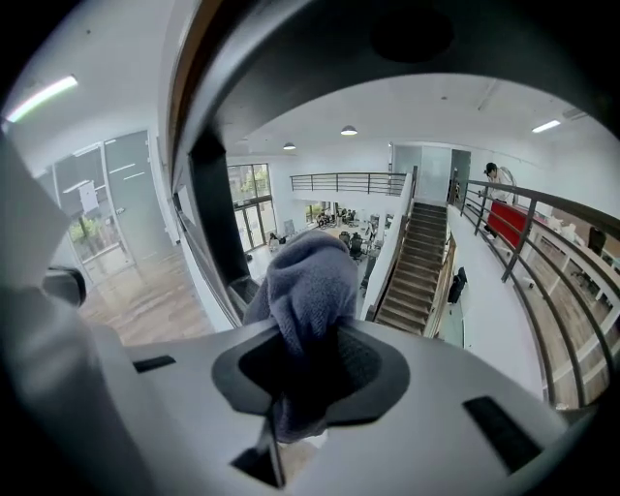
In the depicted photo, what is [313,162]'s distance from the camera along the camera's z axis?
7.142 metres

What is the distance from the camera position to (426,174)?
17.399 ft

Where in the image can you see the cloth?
(304, 286)

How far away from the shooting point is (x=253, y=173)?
703.0 cm

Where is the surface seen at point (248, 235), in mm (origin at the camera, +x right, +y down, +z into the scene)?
(-3412, -468, 7706)

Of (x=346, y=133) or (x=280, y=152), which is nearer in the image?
(x=346, y=133)

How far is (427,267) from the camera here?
3.478 metres

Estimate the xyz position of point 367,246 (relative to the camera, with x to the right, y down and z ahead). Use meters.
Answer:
(2.685, 0.102, 6.638)

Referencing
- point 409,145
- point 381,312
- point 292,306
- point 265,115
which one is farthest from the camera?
point 409,145

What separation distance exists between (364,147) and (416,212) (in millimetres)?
3385

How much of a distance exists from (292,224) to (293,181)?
267.8cm

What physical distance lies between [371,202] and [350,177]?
4.940 ft

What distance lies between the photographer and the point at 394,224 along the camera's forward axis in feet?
9.650

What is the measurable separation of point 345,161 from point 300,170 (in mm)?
2771

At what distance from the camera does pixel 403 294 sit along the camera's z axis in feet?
11.344

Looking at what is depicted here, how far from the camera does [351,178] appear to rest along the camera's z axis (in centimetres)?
619.4

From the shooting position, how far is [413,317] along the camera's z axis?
3.026m

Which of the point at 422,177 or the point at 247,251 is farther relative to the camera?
the point at 247,251
